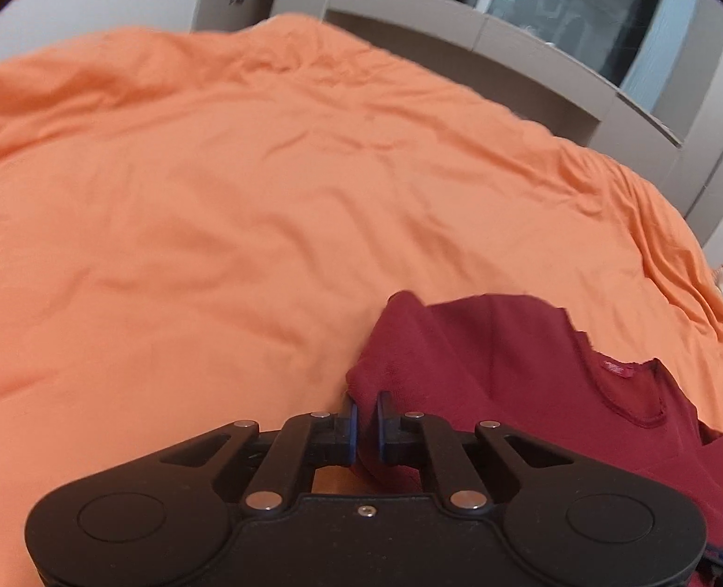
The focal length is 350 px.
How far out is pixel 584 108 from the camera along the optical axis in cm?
117.6

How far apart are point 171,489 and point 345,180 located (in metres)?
0.356

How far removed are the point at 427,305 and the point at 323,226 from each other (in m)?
0.108

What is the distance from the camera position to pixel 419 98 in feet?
2.368

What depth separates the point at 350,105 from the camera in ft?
2.113

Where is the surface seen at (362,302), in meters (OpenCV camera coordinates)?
(0.001, 0.007, 0.257)

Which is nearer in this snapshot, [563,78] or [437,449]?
[437,449]

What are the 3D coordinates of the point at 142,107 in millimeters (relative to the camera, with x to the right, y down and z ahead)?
(-312, -273, 373)

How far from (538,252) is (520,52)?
1.310 m

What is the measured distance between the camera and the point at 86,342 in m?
0.146

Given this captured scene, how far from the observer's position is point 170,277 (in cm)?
21.1

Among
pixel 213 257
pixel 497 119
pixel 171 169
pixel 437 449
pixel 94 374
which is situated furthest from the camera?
pixel 497 119

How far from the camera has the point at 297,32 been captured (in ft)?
2.444

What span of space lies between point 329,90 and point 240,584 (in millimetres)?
803

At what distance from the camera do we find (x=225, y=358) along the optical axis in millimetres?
185

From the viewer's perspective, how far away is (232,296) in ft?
0.717

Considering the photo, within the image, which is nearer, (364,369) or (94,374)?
(94,374)
